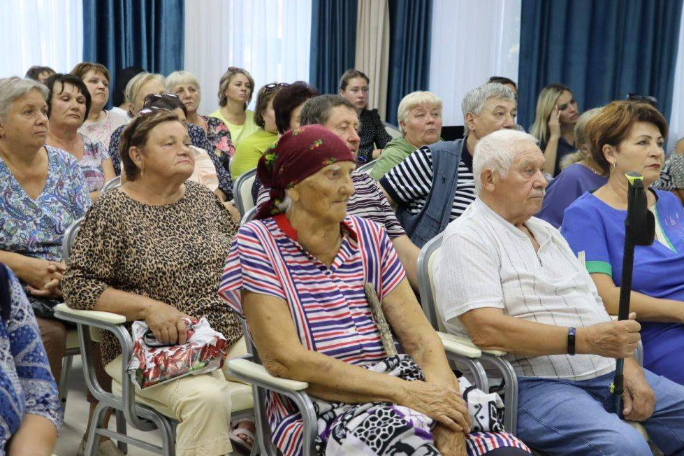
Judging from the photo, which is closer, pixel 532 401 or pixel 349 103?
pixel 532 401

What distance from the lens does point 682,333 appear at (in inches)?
98.7

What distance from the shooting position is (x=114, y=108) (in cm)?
532

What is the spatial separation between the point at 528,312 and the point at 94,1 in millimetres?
4605

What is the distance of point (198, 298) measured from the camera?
2.48m

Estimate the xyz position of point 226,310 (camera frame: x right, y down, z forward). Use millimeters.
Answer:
(-377, 267, 2526)

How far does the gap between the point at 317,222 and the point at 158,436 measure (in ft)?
4.79

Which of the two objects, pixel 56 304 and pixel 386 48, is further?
pixel 386 48

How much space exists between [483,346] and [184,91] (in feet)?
11.7

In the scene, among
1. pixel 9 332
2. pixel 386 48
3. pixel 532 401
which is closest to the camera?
pixel 9 332

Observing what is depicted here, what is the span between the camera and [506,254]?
2.20 m

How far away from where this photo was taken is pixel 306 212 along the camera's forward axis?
6.34 feet

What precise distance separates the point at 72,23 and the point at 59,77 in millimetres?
1903

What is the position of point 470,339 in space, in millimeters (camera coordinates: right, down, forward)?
(362, 314, 2190)

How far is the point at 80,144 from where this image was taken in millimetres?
4017

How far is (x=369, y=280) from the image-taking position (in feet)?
6.52

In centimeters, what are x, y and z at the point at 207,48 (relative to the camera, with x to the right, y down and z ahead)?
(-113, -150, 651)

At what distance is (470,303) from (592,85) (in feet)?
20.7

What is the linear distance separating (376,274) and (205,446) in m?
0.70

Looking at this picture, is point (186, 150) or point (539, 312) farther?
point (186, 150)

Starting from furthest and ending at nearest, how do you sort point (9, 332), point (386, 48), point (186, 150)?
1. point (386, 48)
2. point (186, 150)
3. point (9, 332)

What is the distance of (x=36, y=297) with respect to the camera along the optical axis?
273cm

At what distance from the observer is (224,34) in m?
6.58
